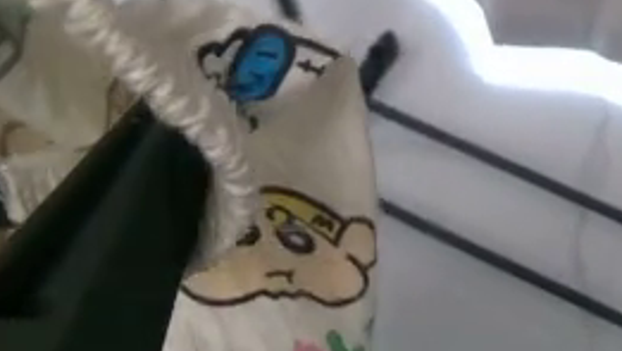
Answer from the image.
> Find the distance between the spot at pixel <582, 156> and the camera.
Roughly 1086 mm.
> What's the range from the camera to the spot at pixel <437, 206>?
Roughly 1108 mm.
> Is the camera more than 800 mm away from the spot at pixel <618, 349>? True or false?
True.
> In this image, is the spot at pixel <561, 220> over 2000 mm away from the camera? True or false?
False.
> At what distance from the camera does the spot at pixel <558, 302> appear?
Roughly 1020 mm.
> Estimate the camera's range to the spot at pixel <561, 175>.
Roughly 1084 mm.
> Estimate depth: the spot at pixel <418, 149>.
Roughly 1145 mm.
